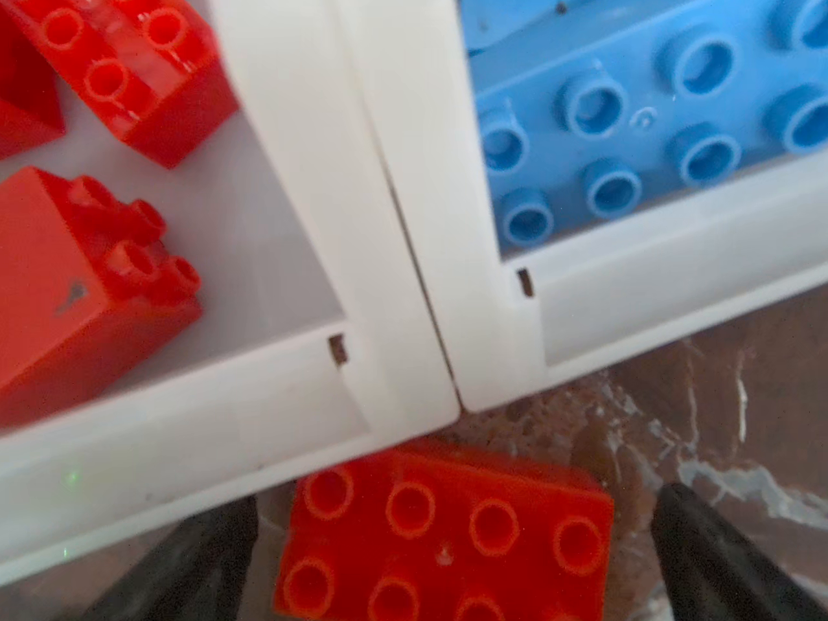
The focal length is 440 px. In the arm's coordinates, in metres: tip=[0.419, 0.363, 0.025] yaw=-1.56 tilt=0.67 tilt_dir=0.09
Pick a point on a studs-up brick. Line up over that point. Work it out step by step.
Studs-up brick: pixel (441, 539)
Where the gripper would land: (443, 503)
Gap right in the image ≈ 0.000 m
Gap up in the image ≈ -0.005 m
Image right, in the arm's axes = (cos(yaw), sin(yaw)) = (cos(-1.56), sin(-1.56)) = (0.011, -1.000)
Image up, in the arm's axes = (-sin(yaw), cos(yaw)) = (1.000, 0.011)
Move = gap right × image right + gap up × image up = 0.000 × (0.011, -1.000) + (-0.005) × (1.000, 0.011) = (-0.005, 0.000) m
Target = tip + move = (0.419, 0.363) + (-0.005, 0.000) = (0.414, 0.363) m
Distance to move = √((-0.005)² + 0.000²) = 0.005 m
Lined up already (within 0.02 m)? 0.005 < 0.02, so yes
